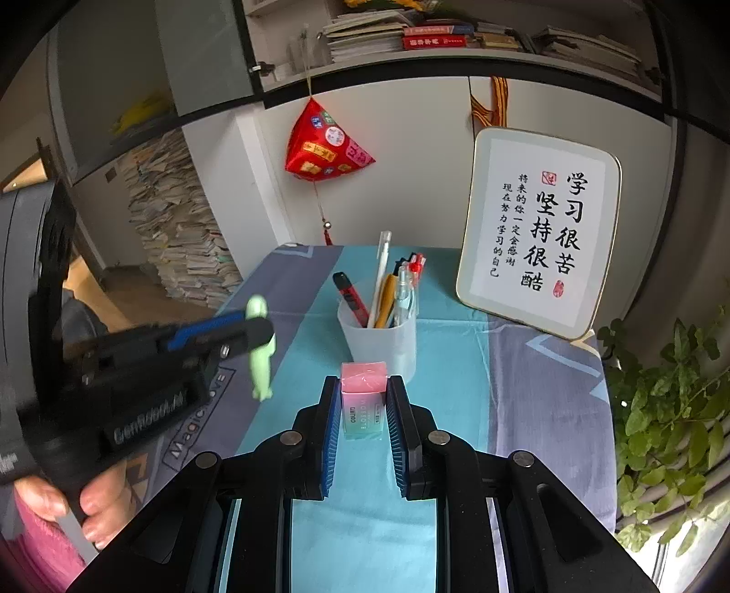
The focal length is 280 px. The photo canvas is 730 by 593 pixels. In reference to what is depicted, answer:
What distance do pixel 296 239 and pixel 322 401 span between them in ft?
2.587

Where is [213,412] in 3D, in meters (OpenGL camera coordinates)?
(-0.185, -0.125, -0.296)

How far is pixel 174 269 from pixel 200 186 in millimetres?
687

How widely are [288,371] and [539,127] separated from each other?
63.9 cm

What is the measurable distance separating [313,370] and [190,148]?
76.9cm

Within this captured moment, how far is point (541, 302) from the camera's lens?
0.293m

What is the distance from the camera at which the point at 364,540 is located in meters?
0.178

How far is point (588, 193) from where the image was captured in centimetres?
22.1

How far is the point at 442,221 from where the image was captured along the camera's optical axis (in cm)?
63.2

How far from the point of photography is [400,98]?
1.503 feet

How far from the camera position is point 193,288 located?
4.321ft

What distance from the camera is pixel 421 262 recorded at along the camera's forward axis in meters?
0.233

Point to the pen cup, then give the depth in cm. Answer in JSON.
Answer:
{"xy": [381, 340], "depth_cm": 23.9}

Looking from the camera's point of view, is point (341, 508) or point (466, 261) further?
point (466, 261)

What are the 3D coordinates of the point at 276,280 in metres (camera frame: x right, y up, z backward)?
(-0.153, 0.054, -0.478)

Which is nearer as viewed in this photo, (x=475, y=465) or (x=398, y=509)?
(x=475, y=465)

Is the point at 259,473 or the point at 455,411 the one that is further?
the point at 455,411

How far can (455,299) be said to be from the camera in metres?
0.371
